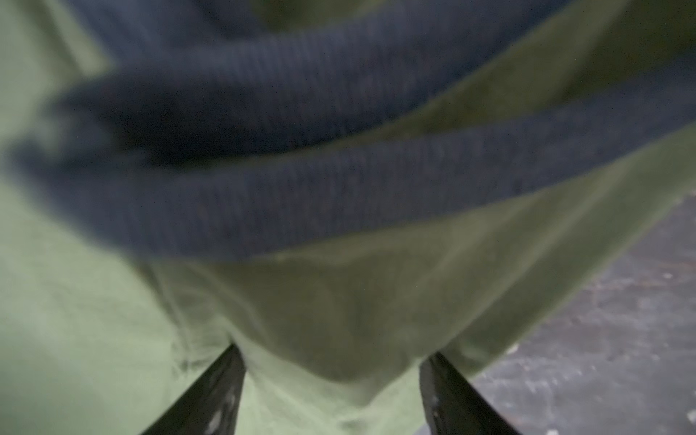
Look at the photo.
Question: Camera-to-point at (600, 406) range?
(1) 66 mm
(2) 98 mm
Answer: (2) 98 mm

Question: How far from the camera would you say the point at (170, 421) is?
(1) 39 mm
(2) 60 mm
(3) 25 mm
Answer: (2) 60 mm

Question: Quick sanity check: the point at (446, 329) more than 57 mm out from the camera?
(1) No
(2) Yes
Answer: (2) Yes

